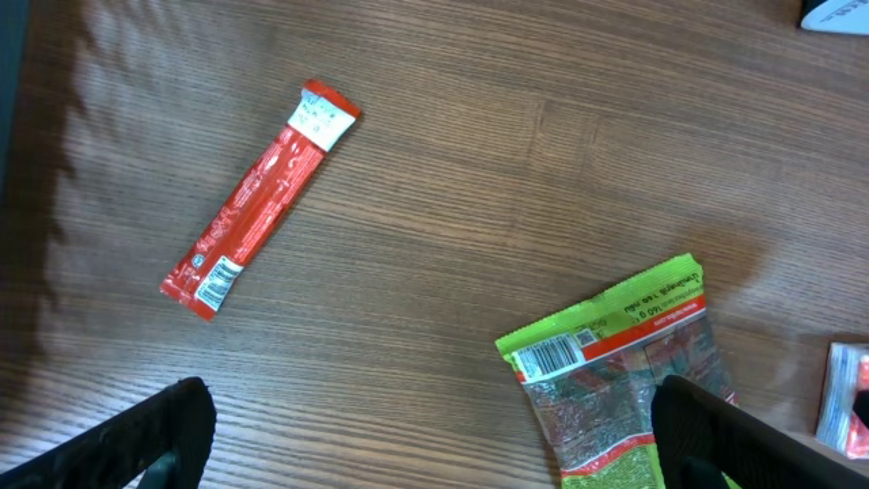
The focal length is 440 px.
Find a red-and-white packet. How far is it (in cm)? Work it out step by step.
Location: (197, 284)
Opposite edges: (183, 304), (338, 92)
Size in pixels = √((338 − 183)² + (304 − 92)²) = 263 px
Physical size ≈ 15.2 cm
Distance from the camera = focal length × physical size ÷ size in pixels = 440 × 15.2 ÷ 263 = 25.4 cm
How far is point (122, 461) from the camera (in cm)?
6.9
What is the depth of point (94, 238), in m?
0.251
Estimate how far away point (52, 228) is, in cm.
24.8
